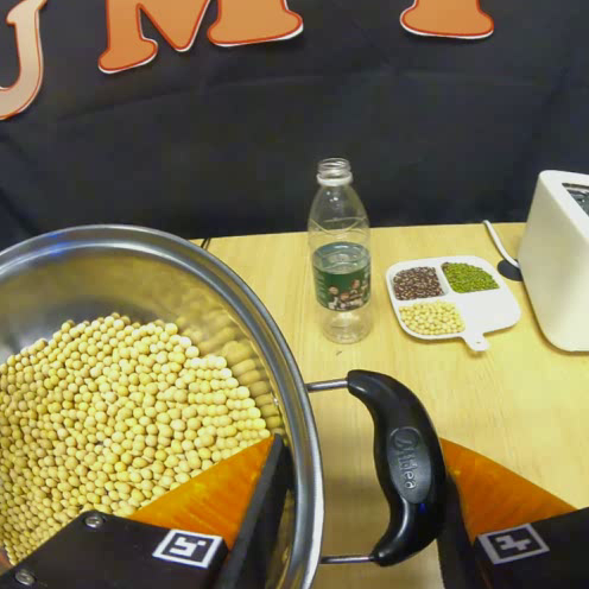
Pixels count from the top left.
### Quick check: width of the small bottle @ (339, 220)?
About 2.1 inches.

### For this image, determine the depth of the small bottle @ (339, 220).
About 13.4 inches.

